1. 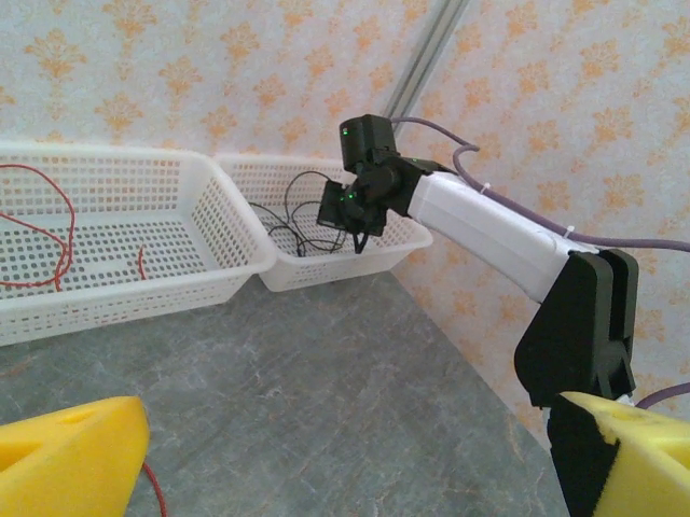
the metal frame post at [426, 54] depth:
0.76 m
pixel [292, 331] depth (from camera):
0.61 m
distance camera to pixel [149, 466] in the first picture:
0.41 m
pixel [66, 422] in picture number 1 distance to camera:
0.08 m
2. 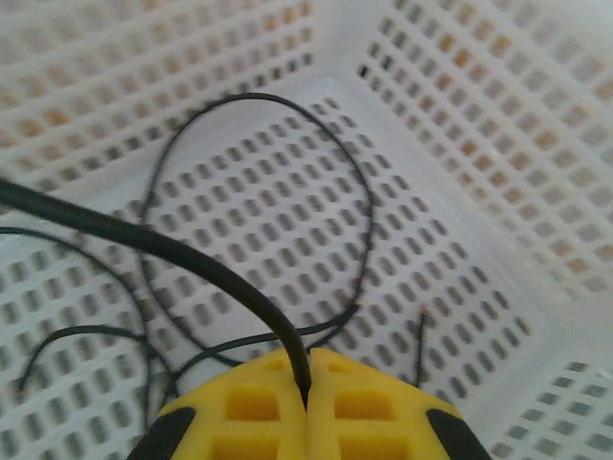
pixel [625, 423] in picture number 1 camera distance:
0.07 m
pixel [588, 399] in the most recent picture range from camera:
0.15 m
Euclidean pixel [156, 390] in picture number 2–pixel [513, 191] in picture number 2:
0.18 m
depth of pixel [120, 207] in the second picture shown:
0.18 m
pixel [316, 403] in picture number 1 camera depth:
0.54 m
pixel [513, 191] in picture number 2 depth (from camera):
0.17 m
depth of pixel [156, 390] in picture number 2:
0.15 m
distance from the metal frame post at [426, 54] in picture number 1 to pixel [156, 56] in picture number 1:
0.46 m
